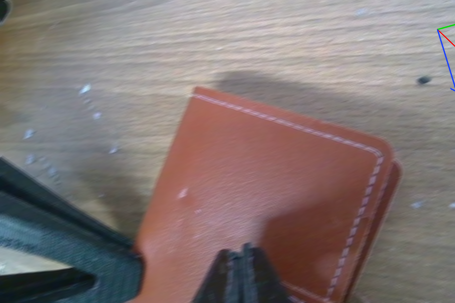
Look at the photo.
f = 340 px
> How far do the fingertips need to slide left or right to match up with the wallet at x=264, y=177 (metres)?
Right: 0.007 metres.
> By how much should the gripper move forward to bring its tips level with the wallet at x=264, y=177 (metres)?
Approx. 0.020 metres.
